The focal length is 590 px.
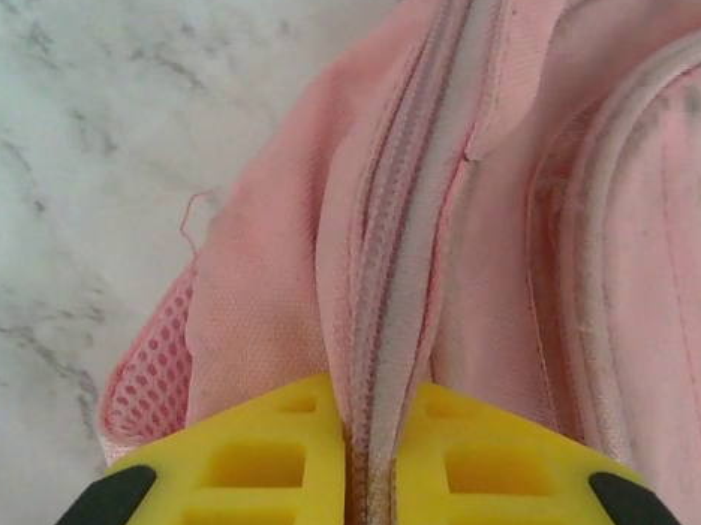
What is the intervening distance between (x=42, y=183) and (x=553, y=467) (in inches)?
5.49

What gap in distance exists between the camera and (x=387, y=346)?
0.076 metres

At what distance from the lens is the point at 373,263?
77mm

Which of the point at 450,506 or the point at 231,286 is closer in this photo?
the point at 450,506

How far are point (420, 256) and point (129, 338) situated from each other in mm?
116

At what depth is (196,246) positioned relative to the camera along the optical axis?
6.83 inches

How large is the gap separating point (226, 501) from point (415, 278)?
3.5 cm

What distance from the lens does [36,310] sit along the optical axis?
6.08 inches

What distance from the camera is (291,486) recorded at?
0.063 metres

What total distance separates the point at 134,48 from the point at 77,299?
0.070 metres

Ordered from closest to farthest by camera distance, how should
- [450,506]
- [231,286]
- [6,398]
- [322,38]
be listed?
[450,506] → [231,286] → [6,398] → [322,38]

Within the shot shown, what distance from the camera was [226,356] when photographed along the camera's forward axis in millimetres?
106

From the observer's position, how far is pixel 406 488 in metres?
0.064

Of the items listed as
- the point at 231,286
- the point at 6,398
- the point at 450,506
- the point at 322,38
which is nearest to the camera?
the point at 450,506

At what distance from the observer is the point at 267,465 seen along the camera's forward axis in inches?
2.90

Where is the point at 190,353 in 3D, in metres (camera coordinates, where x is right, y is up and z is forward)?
(-0.029, -0.017, 0.109)

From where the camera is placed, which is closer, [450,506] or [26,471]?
[450,506]

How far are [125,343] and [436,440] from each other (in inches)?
4.71

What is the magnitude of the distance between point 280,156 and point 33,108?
0.254 feet

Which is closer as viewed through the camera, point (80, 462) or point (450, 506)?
point (450, 506)

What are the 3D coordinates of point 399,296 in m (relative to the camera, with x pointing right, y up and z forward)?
(0.006, -0.004, 0.077)

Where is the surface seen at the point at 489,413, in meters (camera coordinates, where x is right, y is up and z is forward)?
(0.018, -0.020, 0.079)

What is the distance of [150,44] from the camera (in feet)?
0.521
